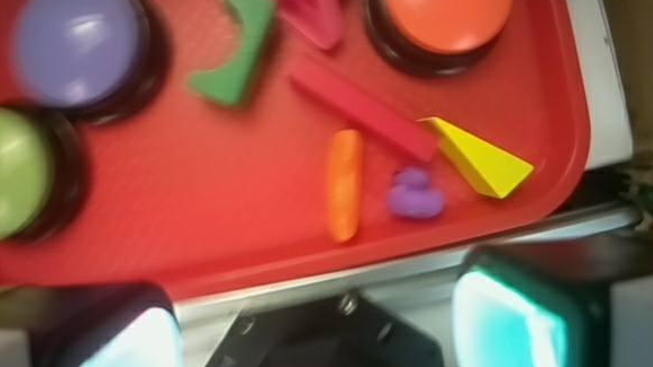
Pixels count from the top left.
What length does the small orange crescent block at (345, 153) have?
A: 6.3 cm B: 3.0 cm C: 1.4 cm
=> A
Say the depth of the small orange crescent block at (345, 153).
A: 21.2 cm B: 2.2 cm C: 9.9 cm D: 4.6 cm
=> A
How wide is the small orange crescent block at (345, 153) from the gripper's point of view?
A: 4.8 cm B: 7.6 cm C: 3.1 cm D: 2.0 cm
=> D
